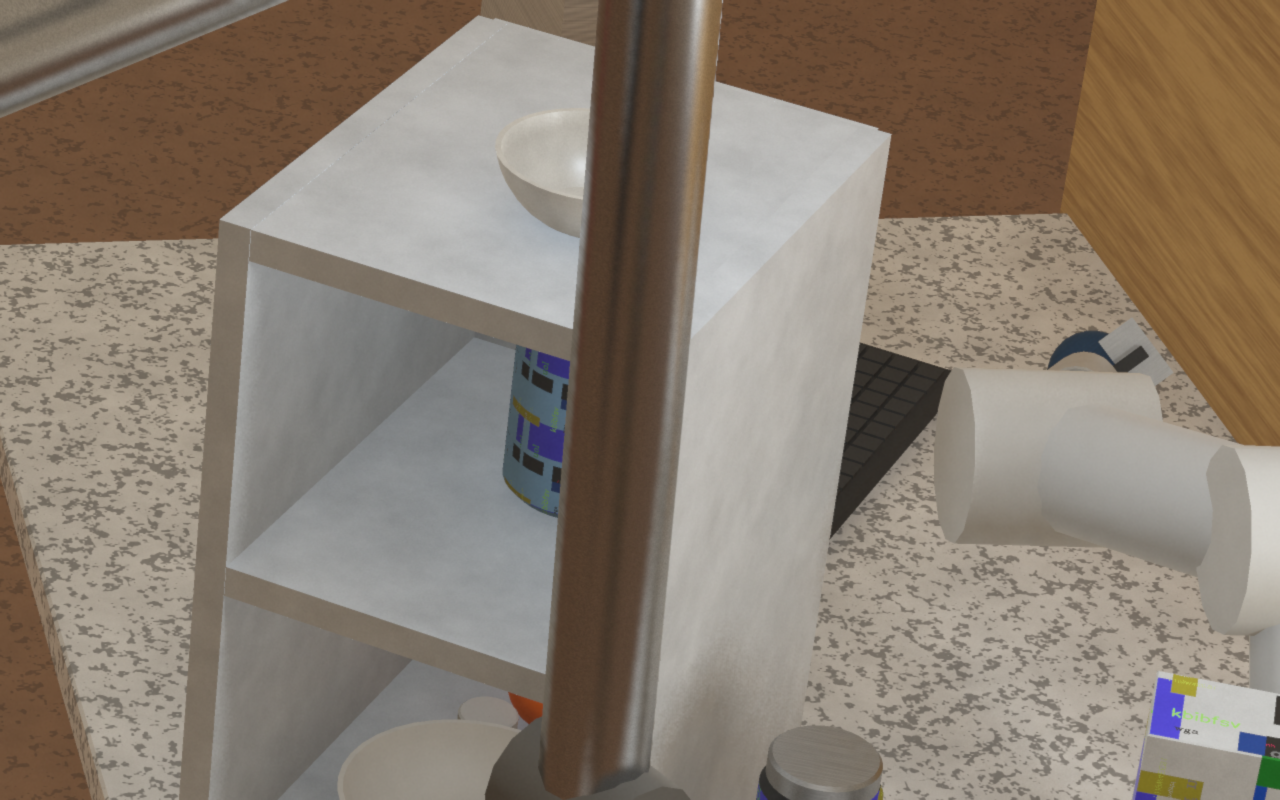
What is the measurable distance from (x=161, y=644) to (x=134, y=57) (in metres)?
0.920

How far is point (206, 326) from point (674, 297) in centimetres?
99.5

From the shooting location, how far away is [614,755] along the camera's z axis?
2122 millimetres

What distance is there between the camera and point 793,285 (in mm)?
2270

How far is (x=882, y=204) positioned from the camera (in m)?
5.022

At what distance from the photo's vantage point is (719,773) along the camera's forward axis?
7.911 ft

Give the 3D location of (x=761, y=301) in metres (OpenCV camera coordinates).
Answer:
(0.061, -0.050, 2.225)

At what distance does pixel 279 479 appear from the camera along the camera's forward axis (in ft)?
7.589

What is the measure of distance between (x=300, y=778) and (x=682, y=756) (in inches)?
9.94

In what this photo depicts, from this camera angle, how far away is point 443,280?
2160 mm

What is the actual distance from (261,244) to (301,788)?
15.81 inches

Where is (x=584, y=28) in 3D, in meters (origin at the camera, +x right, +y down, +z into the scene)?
(-0.056, -0.372, 4.407)

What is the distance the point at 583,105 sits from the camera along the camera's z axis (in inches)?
92.48

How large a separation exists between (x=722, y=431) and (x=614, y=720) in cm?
18.8

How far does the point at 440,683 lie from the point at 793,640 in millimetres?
225

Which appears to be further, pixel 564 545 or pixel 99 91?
pixel 99 91

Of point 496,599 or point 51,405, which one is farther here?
point 51,405

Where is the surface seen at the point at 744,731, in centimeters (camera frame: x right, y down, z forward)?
(5.8, 18.3, 243.4)

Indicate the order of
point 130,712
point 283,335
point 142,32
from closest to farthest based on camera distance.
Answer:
point 142,32 → point 283,335 → point 130,712

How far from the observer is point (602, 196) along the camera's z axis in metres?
1.973

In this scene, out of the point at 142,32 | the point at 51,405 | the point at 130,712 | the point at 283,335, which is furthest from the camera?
the point at 51,405

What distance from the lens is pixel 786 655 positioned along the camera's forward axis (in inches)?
97.23

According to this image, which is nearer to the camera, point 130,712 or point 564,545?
point 564,545
